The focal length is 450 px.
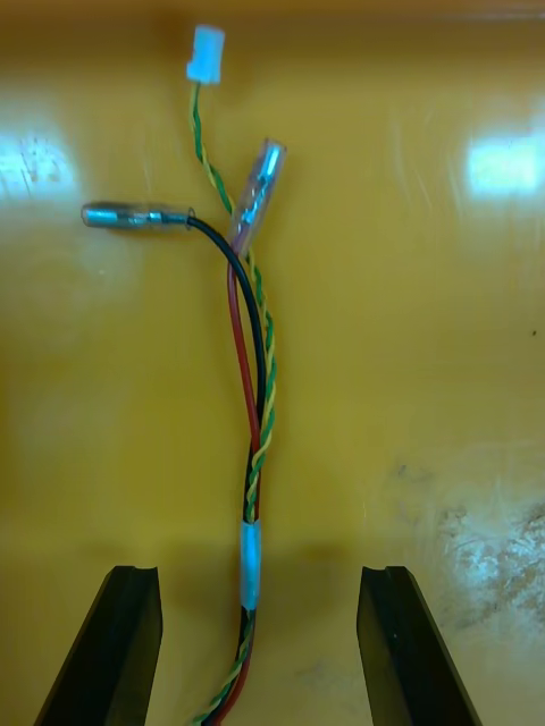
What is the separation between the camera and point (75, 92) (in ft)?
0.293

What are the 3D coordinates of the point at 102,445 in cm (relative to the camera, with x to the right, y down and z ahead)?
(-3.8, 2.0, 10.7)

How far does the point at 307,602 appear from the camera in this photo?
11.7 cm

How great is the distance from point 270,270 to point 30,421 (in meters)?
0.067

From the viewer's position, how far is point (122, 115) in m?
0.090

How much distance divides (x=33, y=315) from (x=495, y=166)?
10.5 centimetres

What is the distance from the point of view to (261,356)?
0.100 m

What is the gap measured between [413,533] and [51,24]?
13.8 cm

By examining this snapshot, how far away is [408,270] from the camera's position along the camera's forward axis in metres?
0.098

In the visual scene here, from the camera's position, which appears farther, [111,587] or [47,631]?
[47,631]

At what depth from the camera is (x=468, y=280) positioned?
98 mm

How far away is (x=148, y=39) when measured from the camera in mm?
87

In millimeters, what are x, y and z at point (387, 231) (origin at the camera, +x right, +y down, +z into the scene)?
(27, -28, 96)

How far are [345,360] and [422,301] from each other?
21mm

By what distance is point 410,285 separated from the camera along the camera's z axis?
0.323 ft

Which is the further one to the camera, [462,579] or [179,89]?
[462,579]

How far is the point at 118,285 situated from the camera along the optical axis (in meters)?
0.098

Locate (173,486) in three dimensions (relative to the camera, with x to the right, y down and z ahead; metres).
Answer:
(-0.022, 0.030, 0.109)

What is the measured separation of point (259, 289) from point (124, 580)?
0.068 m

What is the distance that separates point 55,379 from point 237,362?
4.2cm

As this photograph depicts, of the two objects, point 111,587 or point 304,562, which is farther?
point 304,562
